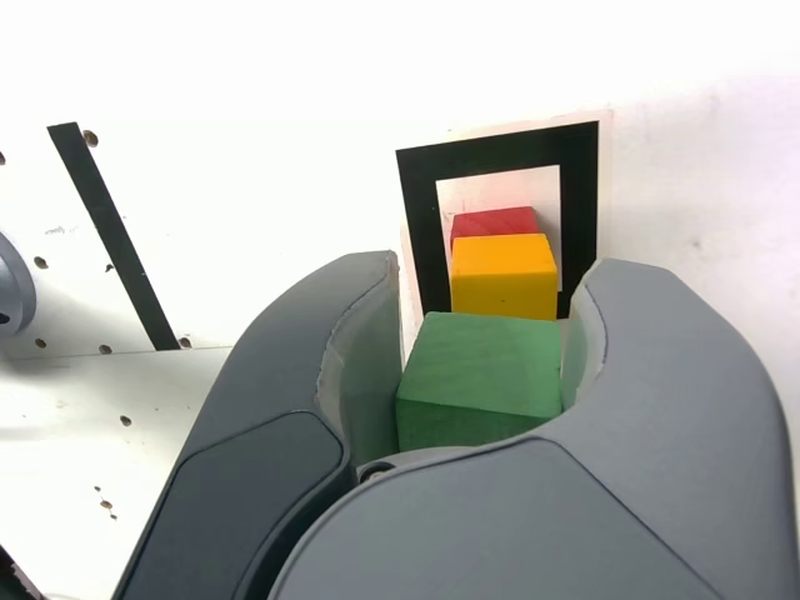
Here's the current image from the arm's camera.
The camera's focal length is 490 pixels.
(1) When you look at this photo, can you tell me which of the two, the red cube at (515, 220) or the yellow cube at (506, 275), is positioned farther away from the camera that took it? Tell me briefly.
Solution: The red cube lies farther out.
